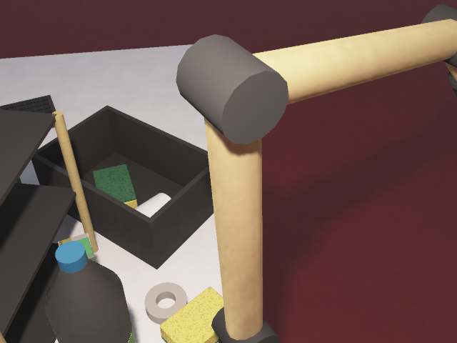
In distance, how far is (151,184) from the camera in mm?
1047

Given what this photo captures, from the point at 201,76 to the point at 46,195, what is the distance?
1.661ft

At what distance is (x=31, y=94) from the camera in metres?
1.306

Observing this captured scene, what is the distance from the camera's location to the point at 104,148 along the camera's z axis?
3.580 ft

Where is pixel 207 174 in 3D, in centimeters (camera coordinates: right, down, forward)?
(-3.8, 0.4, 90.4)

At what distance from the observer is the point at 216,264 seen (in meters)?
0.897

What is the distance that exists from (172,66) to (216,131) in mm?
1040

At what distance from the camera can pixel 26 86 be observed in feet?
4.376

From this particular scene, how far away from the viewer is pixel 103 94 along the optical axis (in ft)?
4.286

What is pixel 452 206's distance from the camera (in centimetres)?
200.4

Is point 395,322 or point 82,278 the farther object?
point 395,322

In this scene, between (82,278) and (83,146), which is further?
(83,146)

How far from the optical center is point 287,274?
1.755m

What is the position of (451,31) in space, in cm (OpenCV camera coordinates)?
(27.4, -17.2, 61.8)

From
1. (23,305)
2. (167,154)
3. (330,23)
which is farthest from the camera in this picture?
(330,23)

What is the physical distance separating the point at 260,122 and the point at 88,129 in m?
0.697

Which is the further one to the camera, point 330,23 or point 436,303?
point 330,23

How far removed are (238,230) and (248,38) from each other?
2.718m

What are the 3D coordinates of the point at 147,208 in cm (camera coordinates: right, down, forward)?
(-14.6, 6.6, 90.5)

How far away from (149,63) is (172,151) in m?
0.516

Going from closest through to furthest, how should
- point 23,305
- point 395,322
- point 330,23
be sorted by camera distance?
point 23,305 < point 395,322 < point 330,23

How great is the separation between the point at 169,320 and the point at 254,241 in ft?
1.034

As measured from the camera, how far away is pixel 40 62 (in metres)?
1.429
